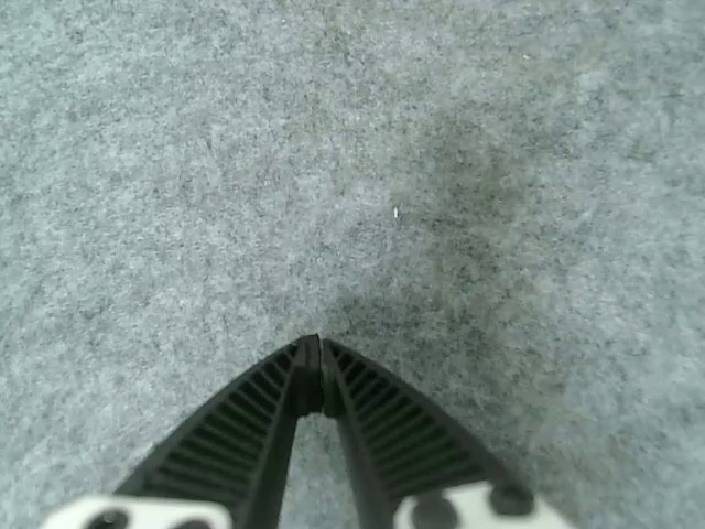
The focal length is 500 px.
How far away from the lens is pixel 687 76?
0.18 m

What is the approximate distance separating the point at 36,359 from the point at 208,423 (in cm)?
10.2

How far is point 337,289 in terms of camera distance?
16.6 centimetres

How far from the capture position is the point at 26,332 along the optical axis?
16.7cm

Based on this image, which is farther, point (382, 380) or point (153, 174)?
point (153, 174)

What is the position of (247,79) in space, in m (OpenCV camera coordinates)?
(-0.040, -0.072, 0.193)

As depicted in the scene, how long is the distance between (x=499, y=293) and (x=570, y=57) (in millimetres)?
96

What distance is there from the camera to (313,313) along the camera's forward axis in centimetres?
16.4

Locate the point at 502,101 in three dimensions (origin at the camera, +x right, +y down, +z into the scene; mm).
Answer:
(55, -60, 183)

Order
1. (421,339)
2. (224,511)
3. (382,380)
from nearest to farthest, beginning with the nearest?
(224,511) < (382,380) < (421,339)

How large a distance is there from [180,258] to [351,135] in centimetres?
7.6

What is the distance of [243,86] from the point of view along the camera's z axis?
0.630 ft

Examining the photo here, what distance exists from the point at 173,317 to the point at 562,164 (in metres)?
0.14

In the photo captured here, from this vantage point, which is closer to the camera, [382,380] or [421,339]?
[382,380]

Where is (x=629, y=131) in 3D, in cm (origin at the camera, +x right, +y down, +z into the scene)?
(9.8, -4.7, 17.6)

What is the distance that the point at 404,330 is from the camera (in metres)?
0.16

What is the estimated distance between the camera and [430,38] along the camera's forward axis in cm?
19.3

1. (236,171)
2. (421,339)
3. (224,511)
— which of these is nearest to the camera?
(224,511)

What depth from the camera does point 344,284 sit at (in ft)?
0.55

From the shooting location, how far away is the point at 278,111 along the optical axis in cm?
18.7

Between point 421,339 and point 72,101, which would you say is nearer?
point 421,339

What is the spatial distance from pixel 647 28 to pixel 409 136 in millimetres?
101

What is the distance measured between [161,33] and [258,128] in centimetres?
6.3
